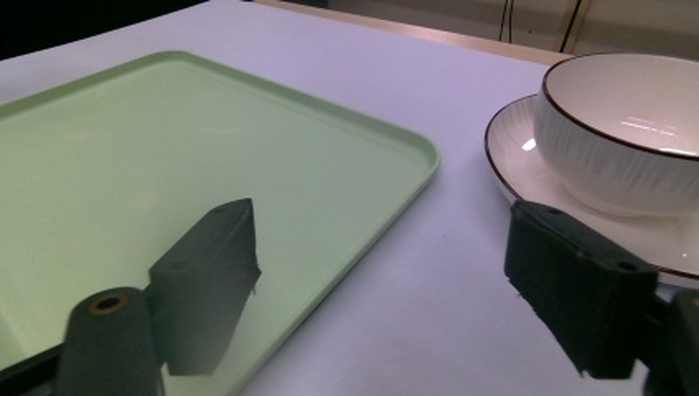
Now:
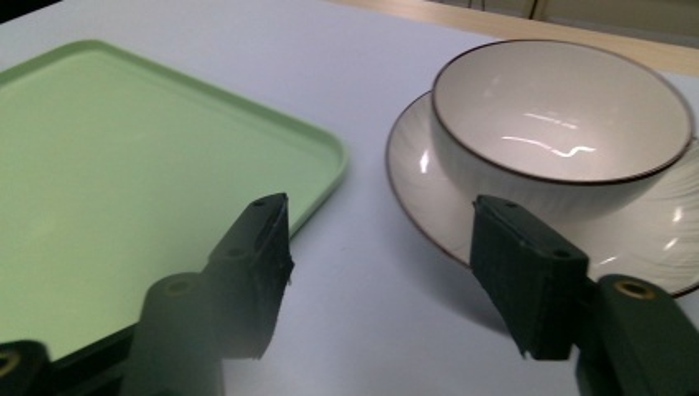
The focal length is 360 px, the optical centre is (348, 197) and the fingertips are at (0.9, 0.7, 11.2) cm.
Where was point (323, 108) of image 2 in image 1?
[405, 117]
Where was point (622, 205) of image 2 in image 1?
out of view
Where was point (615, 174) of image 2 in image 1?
out of view
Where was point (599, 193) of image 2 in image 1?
out of view
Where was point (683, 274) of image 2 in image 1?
out of view
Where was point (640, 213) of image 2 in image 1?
out of view
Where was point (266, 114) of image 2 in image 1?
[354, 119]
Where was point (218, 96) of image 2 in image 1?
[304, 102]
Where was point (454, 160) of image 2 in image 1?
[573, 149]
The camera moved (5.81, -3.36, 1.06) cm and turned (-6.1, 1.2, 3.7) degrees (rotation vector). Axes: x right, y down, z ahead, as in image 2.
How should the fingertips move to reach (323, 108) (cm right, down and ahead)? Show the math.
Match in image 1: (405, 117)
Lens distortion: small
Without the rotation = (405, 117) rotated by (6.1, -1.2, -3.7) degrees = (392, 73)
Disparity in x = 392 - 323 = 69 px
Pixels from centre = 392 - 348 = 44 px
Depth = (focal length · move right - pixels from centre · move ahead) / disparity = (360 · 5.81 - 44 · 1.06) / 69 = (2091.6 - 46.64) / 69 = 2044.96 / 69 = 29.6 cm
Right of the camera = (x - centre x) · depth / focal length = (323 - 348) · 29.6 / 360 = -2.1 cm
Down from the camera = (y - centre y) · depth / focal length = (108 - 197) · 29.6 / 360 = -7.3 cm
Offset = (right, down, depth) - fingertips = (-2.1, -7.3, 29.6) - (0.9, 0.7, 11.2) = (-3.0, -8.0, 18.4) cm
Would closing now pinch that exact spot? no
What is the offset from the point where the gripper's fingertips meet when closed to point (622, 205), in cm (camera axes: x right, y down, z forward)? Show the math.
Match in image 1: out of view, so can't triangulate
Depth by eye ≈ 16.0 cm
Right of the camera = (x - centre x) · depth / focal length = (622 - 348) · 16.0 / 360 = 12.2 cm
Down from the camera = (y - centre y) · depth / focal length = (205 - 197) · 16.0 / 360 = 0.4 cm
Offset = (right, down, depth) - fingertips = (12.2, 0.4, 16.0) - (0.9, 0.7, 11.2) = (11.3, -0.3, 4.8) cm
Would closing now pinch that exact spot? no
